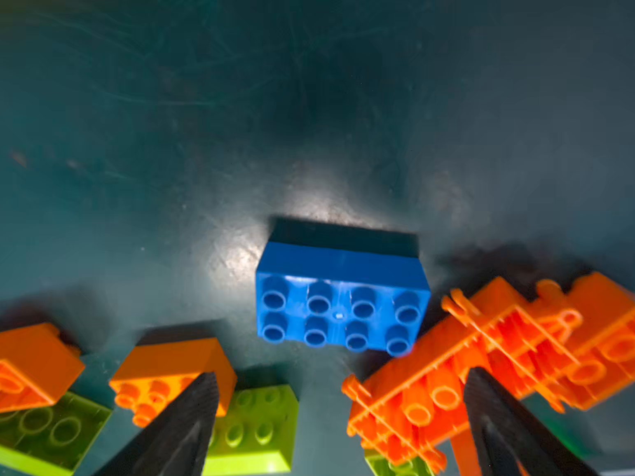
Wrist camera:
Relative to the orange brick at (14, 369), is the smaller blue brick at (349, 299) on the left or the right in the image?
right
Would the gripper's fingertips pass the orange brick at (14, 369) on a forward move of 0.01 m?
No.
